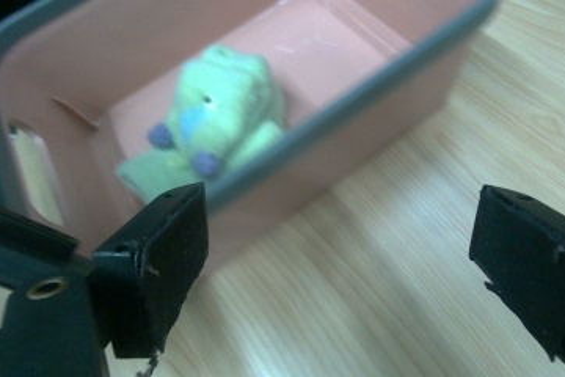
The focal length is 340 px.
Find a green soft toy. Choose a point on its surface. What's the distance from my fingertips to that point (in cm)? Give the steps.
Where the fingertips would meet: at (332, 208), depth ≈ 11.2 cm
Green soft toy: at (223, 121), depth ≈ 20.3 cm
Forward = object depth − fingertip depth = 20.3 − 11.2 = 9.1 cm
Right of the fingertips ≈ -5.8 cm
Down from the fingertips ≈ -4.6 cm
Straight-line distance = √(forward² + right² + down²) = √(9.1² + (-5.8)² + (-4.6)²) = 11.7 cm
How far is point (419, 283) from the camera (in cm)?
19.3
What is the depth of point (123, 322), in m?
0.065
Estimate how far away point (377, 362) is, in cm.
18.1
